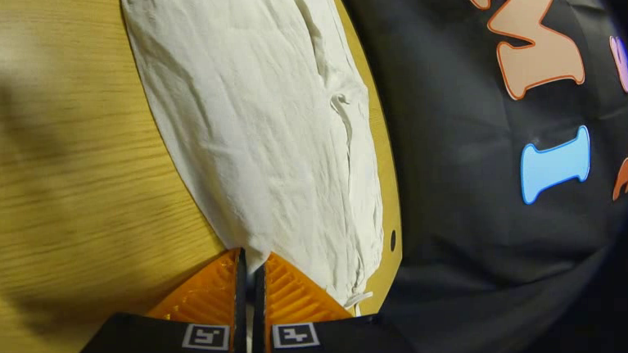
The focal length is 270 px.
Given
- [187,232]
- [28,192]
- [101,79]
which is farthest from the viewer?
[187,232]

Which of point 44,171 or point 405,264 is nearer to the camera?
point 44,171

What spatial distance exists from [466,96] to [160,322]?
0.738 metres

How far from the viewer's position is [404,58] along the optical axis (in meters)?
0.630

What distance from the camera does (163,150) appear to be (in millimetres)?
106

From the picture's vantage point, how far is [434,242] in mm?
691

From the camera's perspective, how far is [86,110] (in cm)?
7.0

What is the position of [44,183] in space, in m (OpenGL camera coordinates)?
(-0.091, -0.008, -0.055)

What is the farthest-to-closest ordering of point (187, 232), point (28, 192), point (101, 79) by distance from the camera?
point (187, 232) → point (101, 79) → point (28, 192)

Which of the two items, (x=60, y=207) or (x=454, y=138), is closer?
(x=60, y=207)

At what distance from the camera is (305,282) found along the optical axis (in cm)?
11.1

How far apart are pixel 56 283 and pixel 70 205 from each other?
0.124ft

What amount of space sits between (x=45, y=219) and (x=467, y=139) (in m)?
0.748

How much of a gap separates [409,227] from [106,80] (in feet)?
2.544

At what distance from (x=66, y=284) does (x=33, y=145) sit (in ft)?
0.204

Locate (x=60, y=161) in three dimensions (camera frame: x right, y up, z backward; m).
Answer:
(-0.089, 0.002, -0.062)

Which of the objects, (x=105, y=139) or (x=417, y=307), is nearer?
(x=105, y=139)

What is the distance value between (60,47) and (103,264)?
0.104m

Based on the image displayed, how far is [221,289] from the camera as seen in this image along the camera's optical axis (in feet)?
0.317

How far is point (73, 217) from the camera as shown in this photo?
0.065 metres

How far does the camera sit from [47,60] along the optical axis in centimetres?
5.0

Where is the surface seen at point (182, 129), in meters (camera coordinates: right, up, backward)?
(-0.063, 0.025, -0.112)

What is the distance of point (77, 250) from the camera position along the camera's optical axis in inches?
2.57
